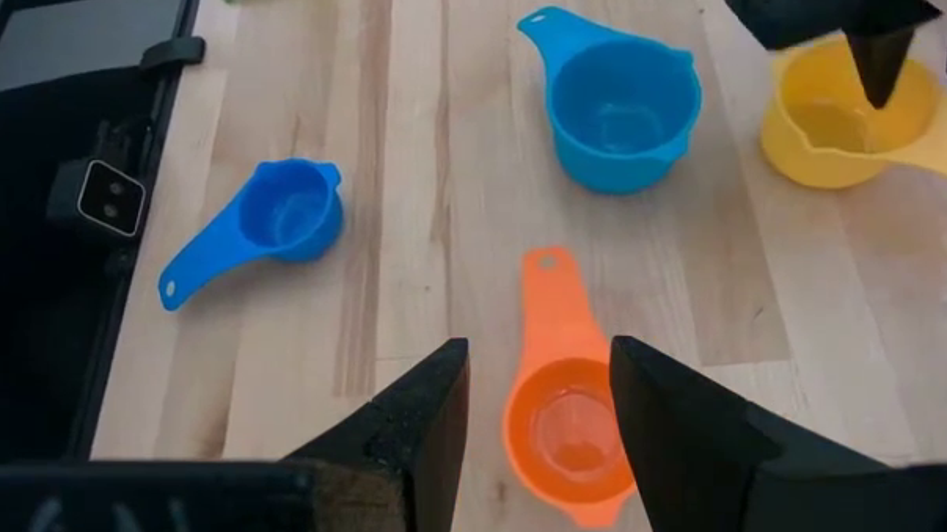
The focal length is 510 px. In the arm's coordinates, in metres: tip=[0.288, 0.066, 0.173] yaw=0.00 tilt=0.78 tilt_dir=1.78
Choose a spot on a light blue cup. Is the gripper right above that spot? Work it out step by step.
Light blue cup: pixel (619, 110)
Spot straight below the gripper: (576, 430)
Offset right in the image ≈ 0.041 m
Offset up in the image ≈ 0.197 m
Image right, in the arm's axes = (cos(yaw), sin(yaw)) = (cos(0.00), sin(0.00)) = (1.000, 0.000)
Image up, in the arm's axes = (-sin(yaw), cos(yaw)) = (0.000, 1.000)
Move = offset right · image right + offset up · image up = 0.041 · (1.000, 0.000) + 0.197 · (0.000, 1.000) = (0.041, 0.197) m
Target = tip + move = (0.288, 0.066) + (0.041, 0.197) = (0.329, 0.263) m
Distance to move = √(0.041² + 0.197²) = 0.201 m
Lined up (within 0.02 m)? 0.201 ≥ 0.02, so no
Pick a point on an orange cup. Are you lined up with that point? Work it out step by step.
Orange cup: pixel (569, 416)
Spot straight below the gripper: (576, 430)
Offset right in the image ≈ -0.004 m
Offset up in the image ≈ 0.007 m
Image right, in the arm's axes = (cos(yaw), sin(yaw)) = (cos(0.00), sin(0.00)) = (1.000, 0.000)
Image up, in the arm's axes = (-sin(yaw), cos(yaw)) = (0.000, 1.000)
Move = offset right · image right + offset up · image up = -0.004 · (1.000, 0.000) + 0.007 · (0.000, 1.000) = (-0.004, 0.007) m
Target = tip + move = (0.288, 0.066) + (-0.004, 0.007) = (0.284, 0.073) m
Distance to move = √((-0.004)² + 0.007²) = 0.008 m
Lined up (within 0.02 m)? 0.008 < 0.02, so yes
